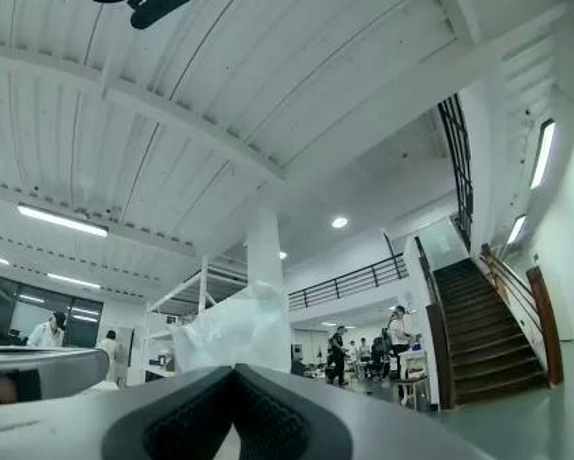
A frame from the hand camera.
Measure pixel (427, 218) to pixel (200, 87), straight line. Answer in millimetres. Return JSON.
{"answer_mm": 7045}
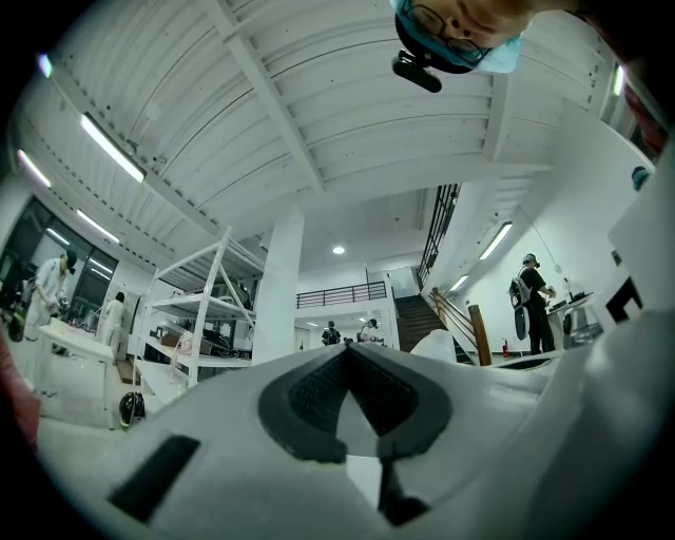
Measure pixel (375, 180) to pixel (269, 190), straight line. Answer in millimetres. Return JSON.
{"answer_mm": 1275}
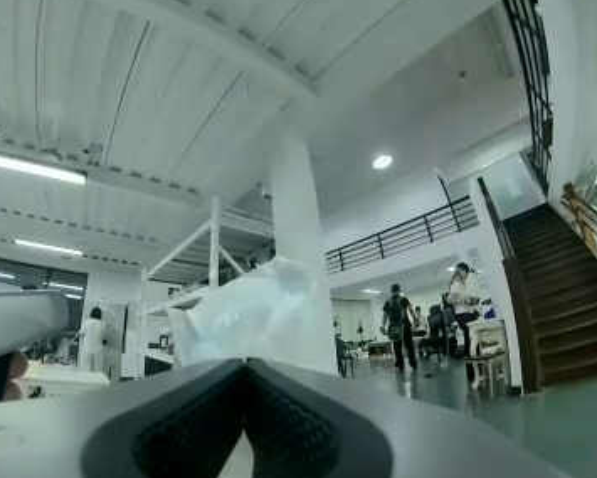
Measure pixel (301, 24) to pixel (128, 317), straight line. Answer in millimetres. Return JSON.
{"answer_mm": 5773}
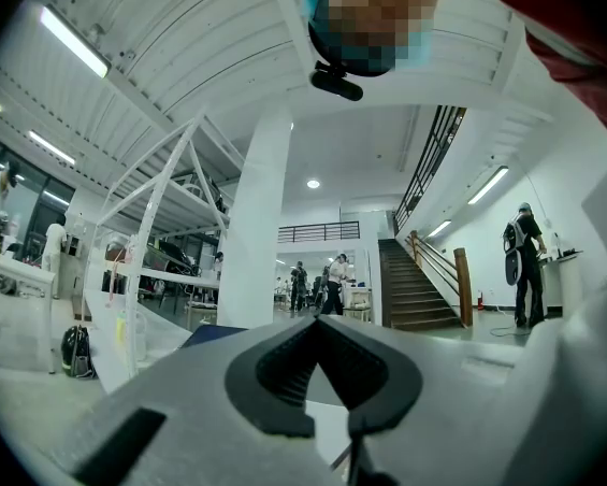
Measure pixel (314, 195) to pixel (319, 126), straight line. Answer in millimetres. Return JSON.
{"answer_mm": 3304}
